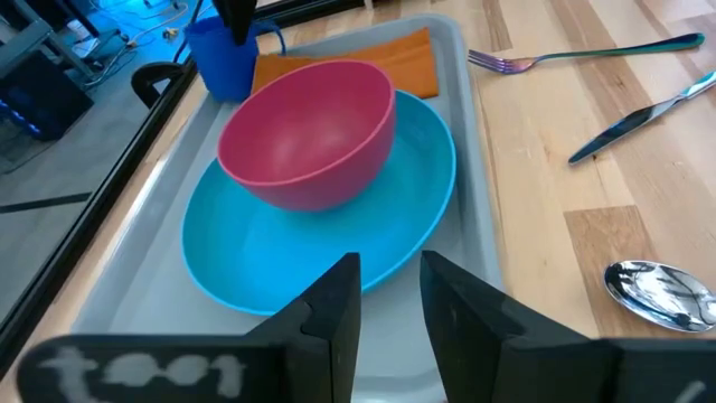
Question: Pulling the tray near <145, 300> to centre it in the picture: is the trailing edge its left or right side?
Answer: Left

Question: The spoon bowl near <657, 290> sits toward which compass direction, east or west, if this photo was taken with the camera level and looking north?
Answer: East

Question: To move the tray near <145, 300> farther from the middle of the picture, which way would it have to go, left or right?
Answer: Left

